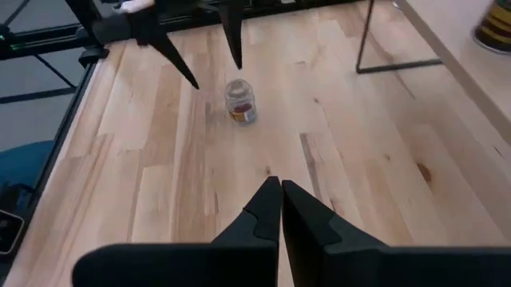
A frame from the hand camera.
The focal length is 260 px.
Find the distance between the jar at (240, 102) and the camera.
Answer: 34.9 cm
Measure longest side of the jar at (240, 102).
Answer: 6.6 cm
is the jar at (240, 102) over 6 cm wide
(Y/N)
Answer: N
